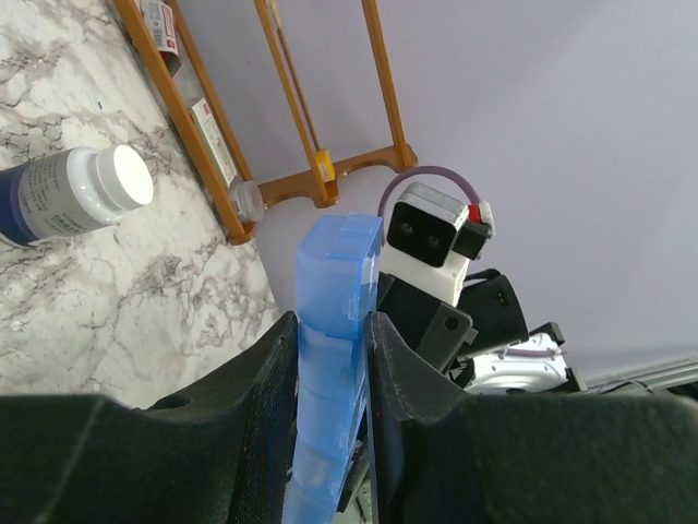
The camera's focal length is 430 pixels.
1. the depth at the spot at pixel (551, 237)?
0.792 metres
2. Next: the spot at pixel (560, 293) or the spot at pixel (135, 61), which is closer to the camera?
the spot at pixel (135, 61)
3. At what distance from the camera does the spot at pixel (357, 190) appear?
0.789 metres
4. Pick the farther one: the spot at pixel (395, 278) or the spot at pixel (527, 356).
the spot at pixel (527, 356)
5. I want to know how far the spot at pixel (93, 105) is from the camera.
0.390 metres
6. Q: distance between the spot at pixel (395, 278) and the spot at pixel (527, 356)?
0.287 metres
